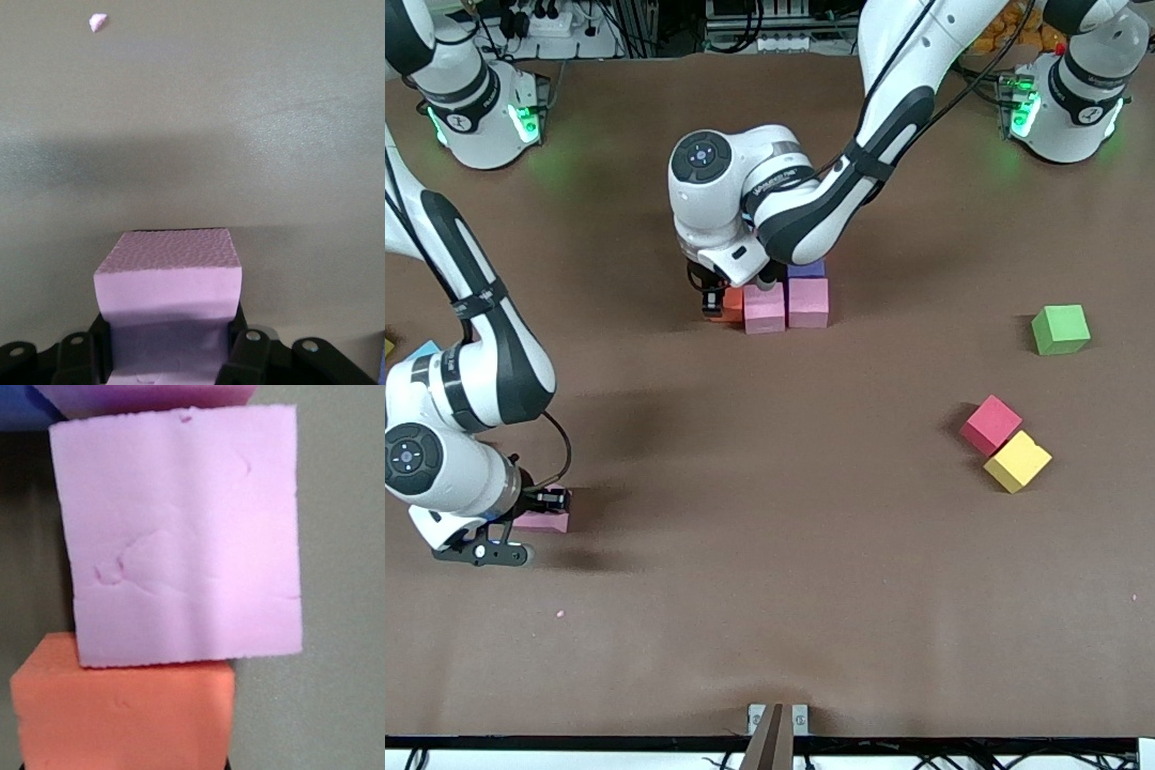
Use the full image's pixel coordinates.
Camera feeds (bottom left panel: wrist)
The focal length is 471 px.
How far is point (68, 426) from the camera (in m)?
0.112
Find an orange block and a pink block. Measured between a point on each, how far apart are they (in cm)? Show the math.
Orange block: at (121, 757), depth ≈ 12.4 cm
Pink block: at (185, 546), depth ≈ 11.7 cm
Offset across the image ≈ 5.7 cm
Depth offset = 12.4 - 11.7 = 0.7 cm
Total distance = √(offset across the image² + depth offset²) = √(5.7² + 0.7²) = 5.7 cm
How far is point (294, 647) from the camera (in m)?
0.122
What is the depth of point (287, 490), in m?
0.114
